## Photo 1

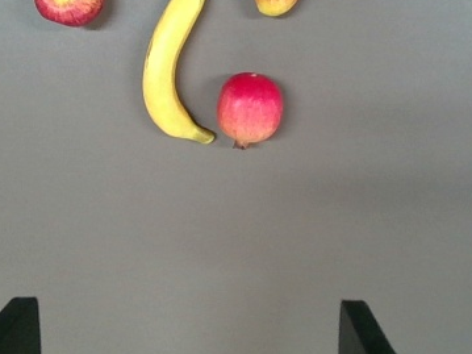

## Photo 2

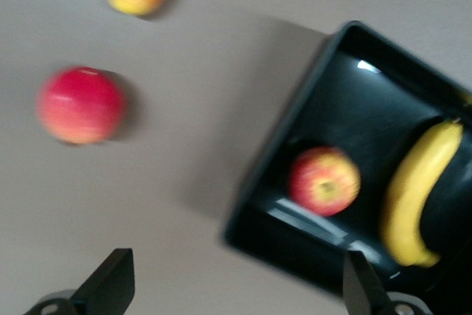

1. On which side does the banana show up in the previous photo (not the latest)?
left
